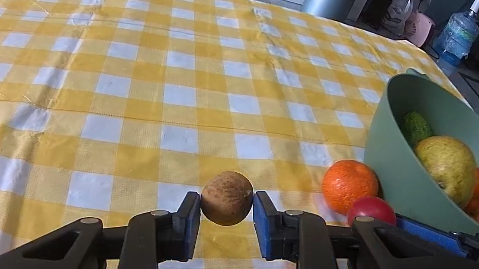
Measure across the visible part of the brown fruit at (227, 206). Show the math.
Actual size: about 2.6 cm
Edge pixels: (227, 171), (227, 226)
Size in the image = 226 - 171 = 55 px
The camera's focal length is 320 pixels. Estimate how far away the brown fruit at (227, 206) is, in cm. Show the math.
Distance from the camera = focal length * actual size / size in the image = 320 * 2.6 / 55 = 15.1 cm
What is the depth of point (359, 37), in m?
0.541
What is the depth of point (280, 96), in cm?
33.3
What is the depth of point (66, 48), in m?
0.295
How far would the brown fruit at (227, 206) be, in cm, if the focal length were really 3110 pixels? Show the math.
Distance from the camera = focal length * actual size / size in the image = 3110 * 2.6 / 55 = 147.0 cm
